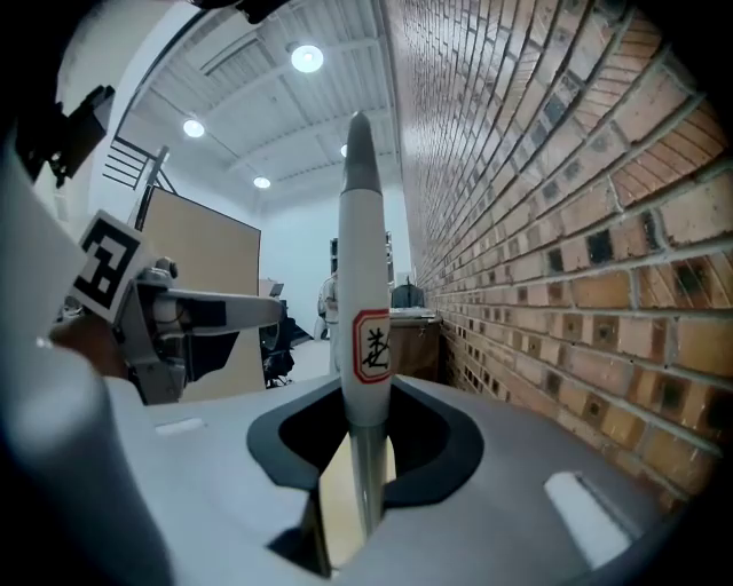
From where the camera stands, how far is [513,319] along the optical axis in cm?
37.8

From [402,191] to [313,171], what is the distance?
11.197ft

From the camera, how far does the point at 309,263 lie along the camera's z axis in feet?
17.583

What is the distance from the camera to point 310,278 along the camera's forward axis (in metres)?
5.332

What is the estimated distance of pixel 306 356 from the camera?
364.7cm

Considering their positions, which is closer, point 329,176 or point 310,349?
point 310,349

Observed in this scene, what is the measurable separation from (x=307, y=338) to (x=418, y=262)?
13.956 ft

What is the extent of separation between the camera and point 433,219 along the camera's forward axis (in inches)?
50.65

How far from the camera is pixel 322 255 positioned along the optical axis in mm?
5303

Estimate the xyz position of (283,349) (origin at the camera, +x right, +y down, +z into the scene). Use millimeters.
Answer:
(-1042, 712, 1912)

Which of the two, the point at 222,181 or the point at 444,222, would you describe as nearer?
the point at 444,222

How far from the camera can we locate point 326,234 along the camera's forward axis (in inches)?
208.77

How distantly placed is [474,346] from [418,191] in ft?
6.143

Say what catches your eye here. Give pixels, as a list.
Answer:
- white broom handle (364, 286)
- red-bordered label (370, 345)

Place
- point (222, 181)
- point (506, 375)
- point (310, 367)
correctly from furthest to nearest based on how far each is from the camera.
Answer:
point (222, 181), point (310, 367), point (506, 375)

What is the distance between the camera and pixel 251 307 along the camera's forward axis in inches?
4.77

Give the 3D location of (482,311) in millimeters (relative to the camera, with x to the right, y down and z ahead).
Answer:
(424, 78, 577)

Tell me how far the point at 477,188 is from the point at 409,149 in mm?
2211
